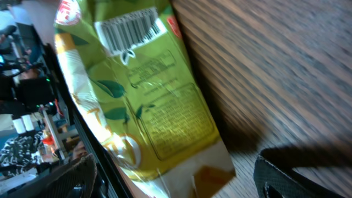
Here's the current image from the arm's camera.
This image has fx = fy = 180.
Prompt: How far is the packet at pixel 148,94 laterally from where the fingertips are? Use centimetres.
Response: Left: 1.3 centimeters

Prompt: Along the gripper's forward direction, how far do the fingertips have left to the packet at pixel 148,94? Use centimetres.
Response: Approx. 1.2 centimeters

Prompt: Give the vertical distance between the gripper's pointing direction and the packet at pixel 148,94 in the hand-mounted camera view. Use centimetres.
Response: Up: 3.5 centimeters

